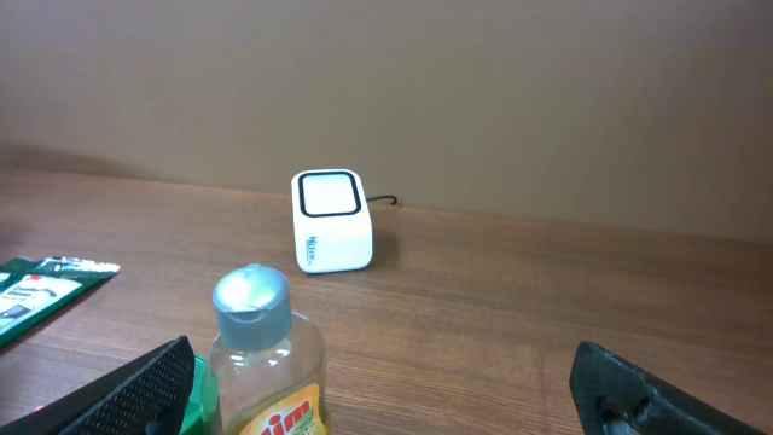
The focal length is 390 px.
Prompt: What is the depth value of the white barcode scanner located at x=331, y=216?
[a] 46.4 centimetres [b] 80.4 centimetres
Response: a

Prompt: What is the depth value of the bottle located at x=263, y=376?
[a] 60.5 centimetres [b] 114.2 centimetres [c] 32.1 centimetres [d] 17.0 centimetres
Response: d

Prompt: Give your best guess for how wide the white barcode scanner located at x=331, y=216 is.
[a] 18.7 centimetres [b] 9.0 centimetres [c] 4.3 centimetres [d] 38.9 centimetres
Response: b

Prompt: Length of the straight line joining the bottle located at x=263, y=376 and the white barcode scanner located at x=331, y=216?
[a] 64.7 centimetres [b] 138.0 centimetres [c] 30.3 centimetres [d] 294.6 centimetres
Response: c

